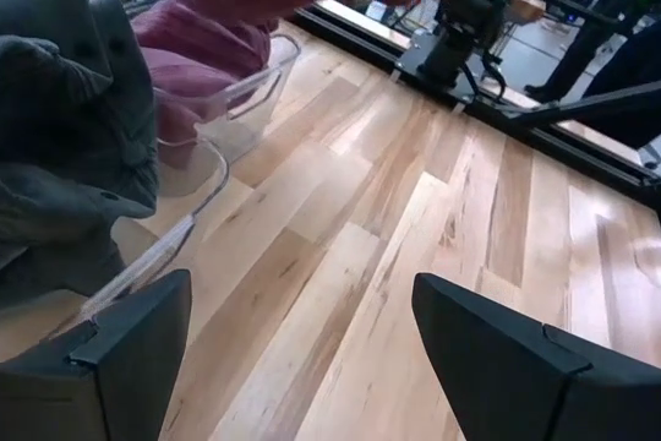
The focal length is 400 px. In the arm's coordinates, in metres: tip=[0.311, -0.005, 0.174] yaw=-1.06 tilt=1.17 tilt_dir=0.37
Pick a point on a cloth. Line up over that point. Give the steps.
Cloth: at (3, 210)
Spot straight below the gripper: below the picture
Error right in the picture ~ -0.098 m
Error up in the picture ~ 0.034 m
Picture right, in the arm's axes = (cos(yaw), sin(yaw)) = (cos(-1.06), sin(-1.06)) = (0.489, -0.872)
Picture up, in the arm's axes = (-sin(yaw), cos(yaw)) = (0.872, 0.489)
Move = error right * picture right + error up * picture up = -0.098 * (0.489, -0.872) + 0.034 * (0.872, 0.489) = (-0.018, 0.102) m
Target = tip + move = (0.311, -0.005) + (-0.018, 0.102) = (0.293, 0.097) m
Length of the move = sqrt((-0.018)**2 + 0.102**2) = 0.104 m
Lined up before the move (within 0.02 m)? 0.104 >= 0.02, so no
